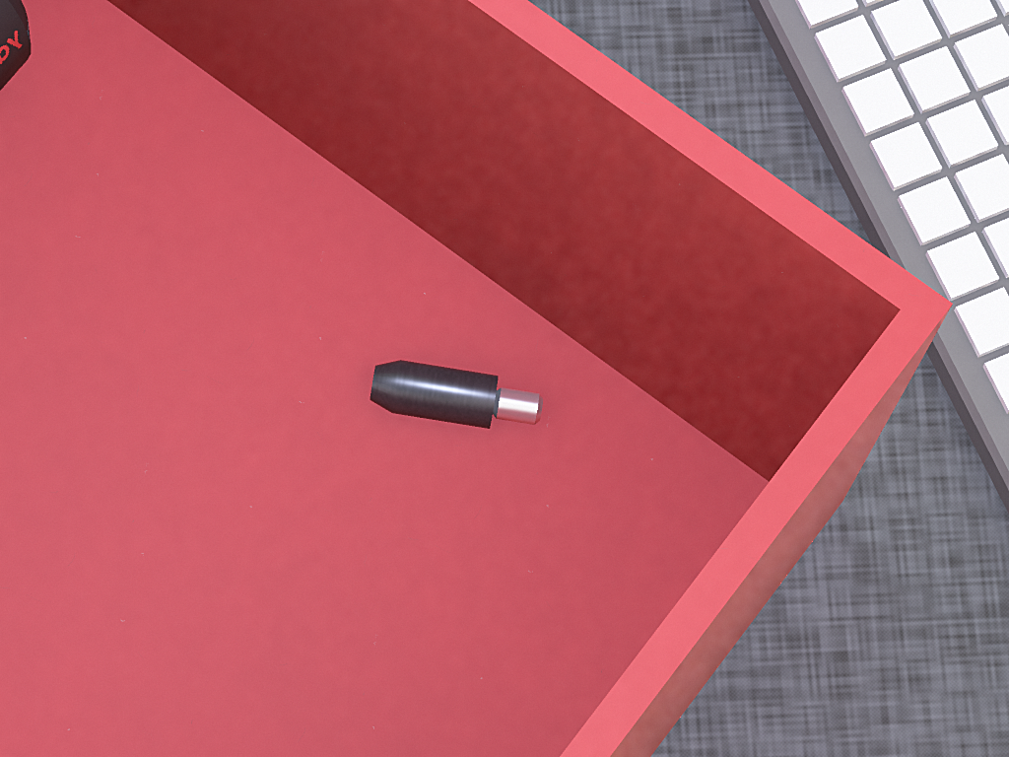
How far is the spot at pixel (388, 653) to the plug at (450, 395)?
About 8 centimeters, straight-line.
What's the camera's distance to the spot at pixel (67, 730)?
Roughly 104 centimeters.
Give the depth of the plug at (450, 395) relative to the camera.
Its depth is about 106 centimeters.
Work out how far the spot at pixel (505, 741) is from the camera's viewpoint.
I'd estimate 105 centimeters.
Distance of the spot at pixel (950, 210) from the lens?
109 centimeters from the camera.
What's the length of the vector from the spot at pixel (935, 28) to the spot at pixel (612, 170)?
Estimated: 19 centimeters.
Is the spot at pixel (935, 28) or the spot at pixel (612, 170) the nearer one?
It's the spot at pixel (612, 170).
